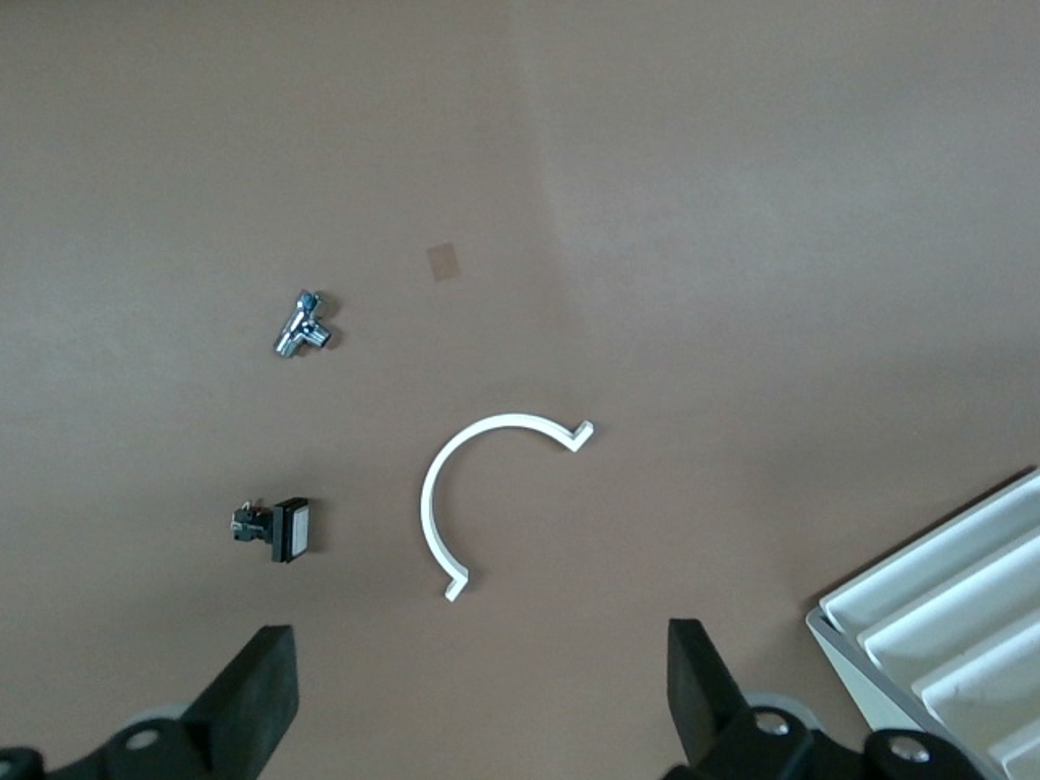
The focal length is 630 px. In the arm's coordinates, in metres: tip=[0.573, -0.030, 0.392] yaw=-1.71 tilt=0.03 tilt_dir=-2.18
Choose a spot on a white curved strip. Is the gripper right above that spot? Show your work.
White curved strip: at (504, 421)
Going straight down, the gripper lands at: (502, 423)
Error right in the image ≈ 0.003 m
Error up in the image ≈ 0.002 m
Image right, in the arm's axes = (cos(yaw), sin(yaw)) = (cos(-1.71), sin(-1.71)) = (-0.139, -0.990)
Image up, in the arm's axes = (-sin(yaw), cos(yaw)) = (0.990, -0.139)
Move = error right · image right + error up · image up = 0.003 · (-0.139, -0.990) + 0.002 · (0.990, -0.139) = (0.002, -0.003) m
Goal = tip + move = (0.573, -0.030) + (0.002, -0.003) = (0.575, -0.033) m
Length of the move = √(0.002² + (-0.003)²) = 0.004 m
Lined up (within 0.02 m)? 0.004 < 0.02, so yes
